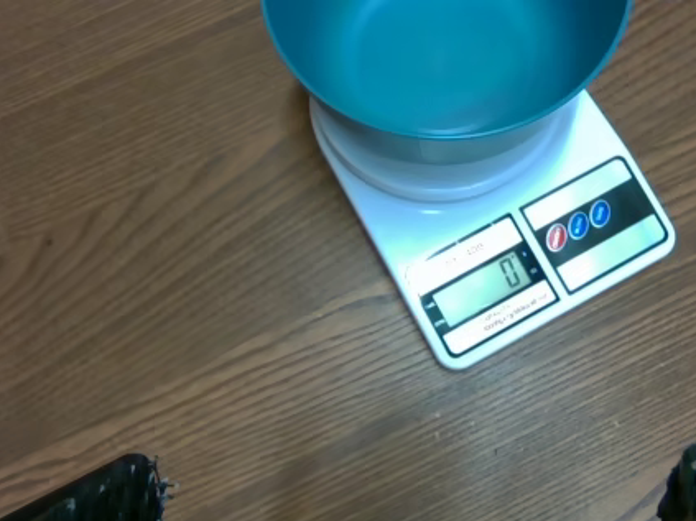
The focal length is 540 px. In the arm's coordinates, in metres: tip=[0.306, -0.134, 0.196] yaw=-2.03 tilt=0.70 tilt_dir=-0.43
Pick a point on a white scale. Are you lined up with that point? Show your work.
White scale: pixel (510, 232)
Spot straight below the gripper: (424, 448)
Gap right in the image ≈ 0.046 m
Gap up in the image ≈ 0.117 m
Image right, in the arm's axes = (cos(yaw), sin(yaw)) = (cos(-2.03), sin(-2.03)) = (-0.443, -0.896)
Image up, in the arm's axes = (-sin(yaw), cos(yaw)) = (0.896, -0.443)
Move = gap right · image right + gap up · image up = 0.046 · (-0.443, -0.896) + 0.117 · (0.896, -0.443) = (0.084, -0.093) m
Goal = tip + move = (0.306, -0.134) + (0.084, -0.093) = (0.390, -0.227) m
Distance to move = √(0.084² + (-0.093)²) = 0.125 m
Lined up (within 0.02 m)? 0.125 ≥ 0.02, so no
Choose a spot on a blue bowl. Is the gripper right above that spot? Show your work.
Blue bowl: pixel (435, 68)
Spot straight below the gripper: (424, 448)
Gap right in the image ≈ 0.003 m
Gap up in the image ≈ 0.203 m
Image right, in the arm's axes = (cos(yaw), sin(yaw)) = (cos(-2.03), sin(-2.03)) = (-0.443, -0.896)
Image up, in the arm's axes = (-sin(yaw), cos(yaw)) = (0.896, -0.443)
Move = gap right · image right + gap up · image up = 0.003 · (-0.443, -0.896) + 0.203 · (0.896, -0.443) = (0.181, -0.093) m
Goal = tip + move = (0.306, -0.134) + (0.181, -0.093) = (0.487, -0.227) m
Distance to move = √(0.181² + (-0.093)²) = 0.203 m
Lined up (within 0.02 m)? 0.203 ≥ 0.02, so no
